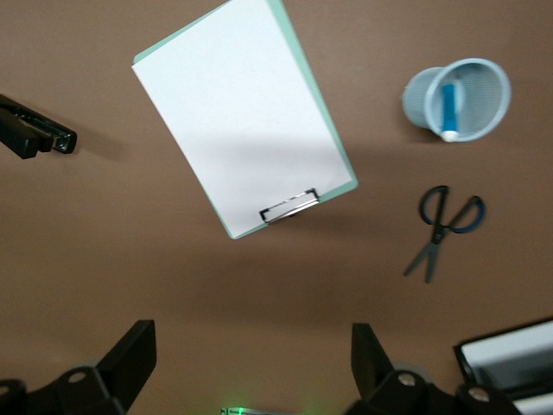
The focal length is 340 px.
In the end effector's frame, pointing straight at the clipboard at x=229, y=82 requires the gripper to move up.
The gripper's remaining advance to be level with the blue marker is 219 millimetres.
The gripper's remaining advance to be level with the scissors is 356 millimetres.
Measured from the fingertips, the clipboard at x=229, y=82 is 400 millimetres away.
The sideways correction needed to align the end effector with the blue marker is 204 millimetres right.
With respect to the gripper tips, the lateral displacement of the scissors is 269 millimetres right.
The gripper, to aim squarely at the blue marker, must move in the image up.
